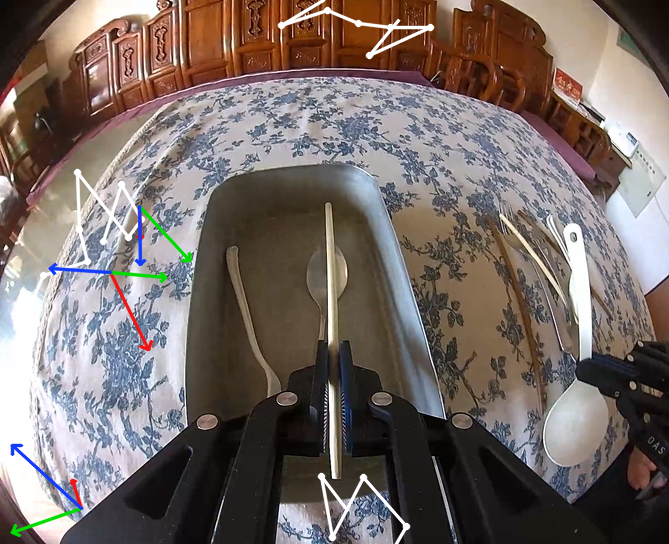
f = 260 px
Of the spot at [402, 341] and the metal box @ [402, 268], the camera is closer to the metal box @ [402, 268].
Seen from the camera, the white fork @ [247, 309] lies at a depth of 17.6 centimeters.
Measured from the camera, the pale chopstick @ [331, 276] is 14.8 centimeters away.
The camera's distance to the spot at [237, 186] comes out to 18.0 centimeters.
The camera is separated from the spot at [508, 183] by 28.4 centimeters.
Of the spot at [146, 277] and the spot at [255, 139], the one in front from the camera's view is the spot at [146, 277].
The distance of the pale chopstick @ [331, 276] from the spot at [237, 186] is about 10.7 centimeters.
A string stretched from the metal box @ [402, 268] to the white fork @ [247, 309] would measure 11.0 centimeters.
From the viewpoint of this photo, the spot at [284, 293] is 18.8 centimeters away.
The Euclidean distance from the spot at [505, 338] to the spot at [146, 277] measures 32.0 centimeters.
